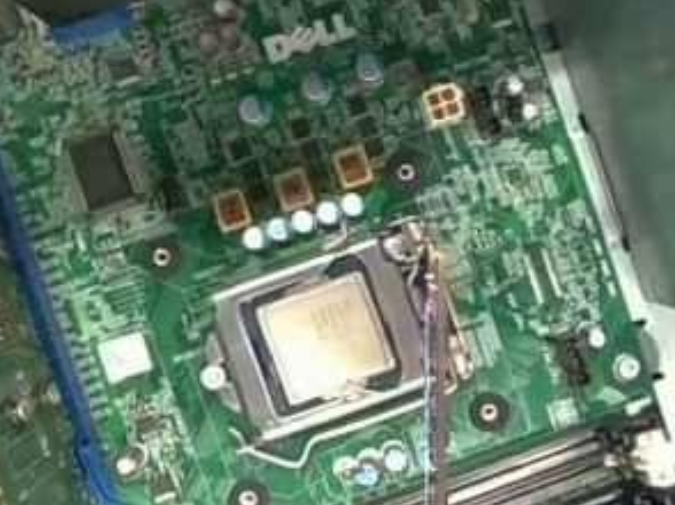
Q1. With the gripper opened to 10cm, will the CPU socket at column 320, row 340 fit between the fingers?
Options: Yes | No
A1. Yes

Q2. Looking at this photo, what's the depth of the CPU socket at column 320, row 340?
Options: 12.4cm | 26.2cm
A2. 26.2cm

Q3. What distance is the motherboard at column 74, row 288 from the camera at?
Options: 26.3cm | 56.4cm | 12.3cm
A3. 26.3cm

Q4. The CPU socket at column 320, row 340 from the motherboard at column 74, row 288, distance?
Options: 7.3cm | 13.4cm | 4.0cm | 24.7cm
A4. 7.3cm

